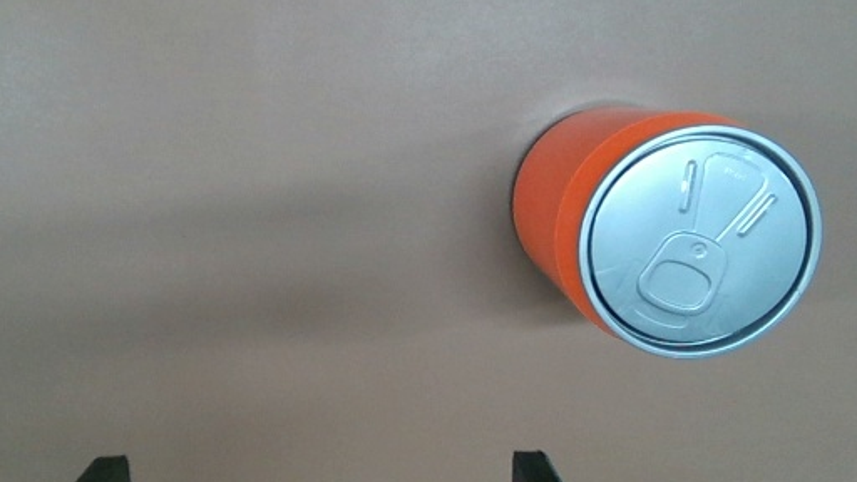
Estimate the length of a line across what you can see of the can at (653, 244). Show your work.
Real size ≈ 16.5 cm
Edge pixels: (611, 331), (718, 116)
Size in the image = √((718 - 611)² + (331 - 116)²) = 240 px
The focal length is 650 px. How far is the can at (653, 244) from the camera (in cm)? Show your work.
Depth = focal length · real size / size in the image = 650 · 16.5 / 240 = 44.7 cm
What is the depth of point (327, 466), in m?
0.71
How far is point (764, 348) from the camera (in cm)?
66.3
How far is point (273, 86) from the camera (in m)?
0.63
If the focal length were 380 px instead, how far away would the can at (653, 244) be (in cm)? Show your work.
Depth = focal length · real size / size in the image = 380 · 16.5 / 240 = 26.1 cm
